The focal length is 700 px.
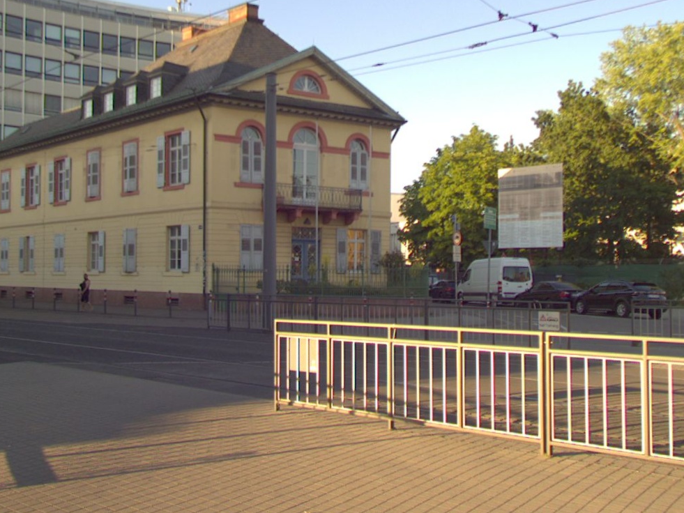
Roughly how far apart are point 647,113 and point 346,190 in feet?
101

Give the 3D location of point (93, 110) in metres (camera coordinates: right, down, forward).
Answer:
(-13.66, -7.81, 37.18)

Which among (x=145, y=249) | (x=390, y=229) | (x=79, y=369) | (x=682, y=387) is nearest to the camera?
(x=682, y=387)

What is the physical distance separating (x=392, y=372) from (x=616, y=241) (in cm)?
4993

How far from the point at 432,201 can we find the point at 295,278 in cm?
4776

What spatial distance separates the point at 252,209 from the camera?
2989 cm

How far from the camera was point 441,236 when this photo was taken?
78.4 metres

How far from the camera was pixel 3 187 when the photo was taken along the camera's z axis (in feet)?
138

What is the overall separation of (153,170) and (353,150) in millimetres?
10959

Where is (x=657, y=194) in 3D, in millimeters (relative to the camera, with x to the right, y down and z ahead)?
(23728, -4593, 54861)

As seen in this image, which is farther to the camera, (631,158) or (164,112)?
(631,158)

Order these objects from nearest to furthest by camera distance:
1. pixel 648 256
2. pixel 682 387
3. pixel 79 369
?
pixel 682 387 → pixel 79 369 → pixel 648 256

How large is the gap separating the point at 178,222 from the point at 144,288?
3815 millimetres

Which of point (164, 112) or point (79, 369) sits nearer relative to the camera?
point (79, 369)

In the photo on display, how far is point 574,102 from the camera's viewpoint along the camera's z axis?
2335 inches

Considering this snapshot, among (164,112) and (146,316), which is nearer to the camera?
(146,316)

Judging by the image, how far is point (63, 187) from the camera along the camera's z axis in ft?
124

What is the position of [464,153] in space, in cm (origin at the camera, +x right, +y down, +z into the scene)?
(1352, -1115, 7894)

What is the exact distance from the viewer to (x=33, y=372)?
385 inches

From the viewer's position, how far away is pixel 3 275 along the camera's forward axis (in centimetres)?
4174

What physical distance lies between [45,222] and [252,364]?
3112cm

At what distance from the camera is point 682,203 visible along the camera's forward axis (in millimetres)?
62044

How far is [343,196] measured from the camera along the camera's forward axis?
107ft
